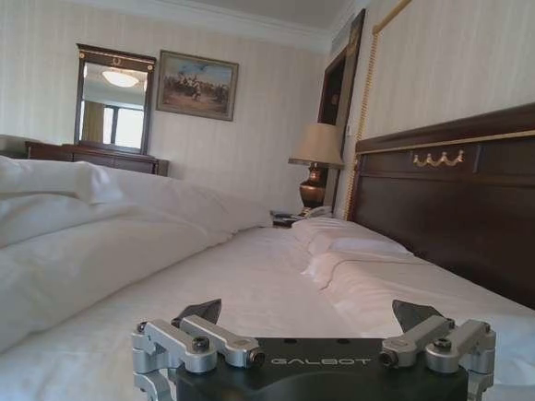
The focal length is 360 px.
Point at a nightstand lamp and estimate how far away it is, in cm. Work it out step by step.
Position in the image: (318, 151)
Opposite edges: (299, 193), (335, 126)
Span in the image = √((335 - 299)² + (193 - 126)²) = 76 px
Actual span ≈ 57.0 cm
Distance = focal length · actual span / span in the image = 360 · 57.0 / 76 = 270.0 cm
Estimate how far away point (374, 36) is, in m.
2.433
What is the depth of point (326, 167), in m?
2.779
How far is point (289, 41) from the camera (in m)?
3.821
